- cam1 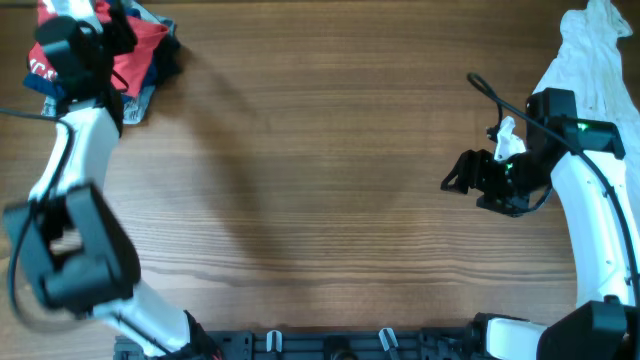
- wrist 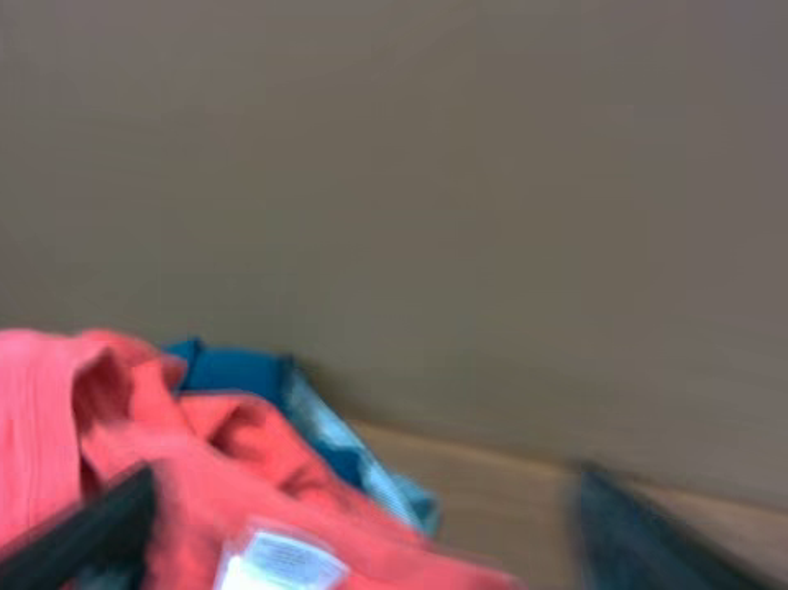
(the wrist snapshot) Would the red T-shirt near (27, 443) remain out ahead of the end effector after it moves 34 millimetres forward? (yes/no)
Yes.
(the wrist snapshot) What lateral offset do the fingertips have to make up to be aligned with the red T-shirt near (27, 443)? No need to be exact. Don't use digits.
One hundred eighteen millimetres left.
